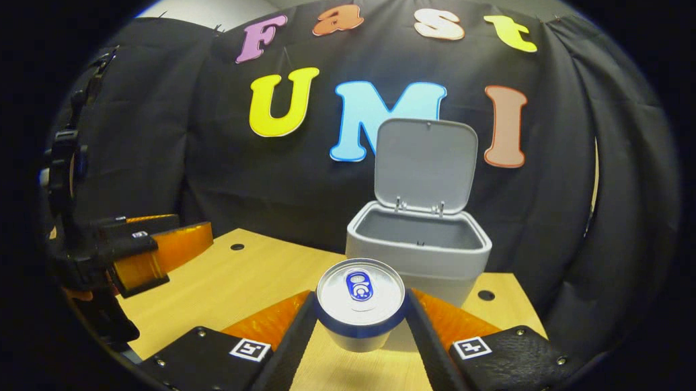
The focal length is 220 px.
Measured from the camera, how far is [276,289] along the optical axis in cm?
46.9

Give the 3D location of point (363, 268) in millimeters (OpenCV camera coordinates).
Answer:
(11, 58, 144)

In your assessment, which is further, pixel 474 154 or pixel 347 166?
pixel 347 166

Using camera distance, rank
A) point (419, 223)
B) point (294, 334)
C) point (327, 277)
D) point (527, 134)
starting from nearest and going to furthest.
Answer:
point (294, 334), point (327, 277), point (419, 223), point (527, 134)

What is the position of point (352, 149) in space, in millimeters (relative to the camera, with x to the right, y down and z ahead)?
(14, -161, 650)

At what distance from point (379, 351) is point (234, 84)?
1.155m

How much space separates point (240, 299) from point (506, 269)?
85.4 cm

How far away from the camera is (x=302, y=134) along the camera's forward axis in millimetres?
699

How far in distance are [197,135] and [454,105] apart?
1.106 m

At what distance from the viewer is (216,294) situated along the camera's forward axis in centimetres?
40.4

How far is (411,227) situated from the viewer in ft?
1.347

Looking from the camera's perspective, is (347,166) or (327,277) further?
(347,166)

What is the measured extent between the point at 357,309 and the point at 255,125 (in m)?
0.822

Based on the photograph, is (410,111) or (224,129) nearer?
(410,111)

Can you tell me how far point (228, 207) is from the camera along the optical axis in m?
0.850

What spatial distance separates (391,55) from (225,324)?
0.950m

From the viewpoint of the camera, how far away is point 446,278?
0.715ft

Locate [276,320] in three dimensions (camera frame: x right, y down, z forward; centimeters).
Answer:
(-4.1, 7.8, 9.6)

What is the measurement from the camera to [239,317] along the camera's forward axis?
0.349 metres

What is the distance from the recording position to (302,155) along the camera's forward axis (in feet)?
2.341

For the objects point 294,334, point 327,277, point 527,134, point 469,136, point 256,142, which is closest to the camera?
point 294,334

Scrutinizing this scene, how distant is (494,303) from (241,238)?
87.1 centimetres

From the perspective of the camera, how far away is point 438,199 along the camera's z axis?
0.391 metres
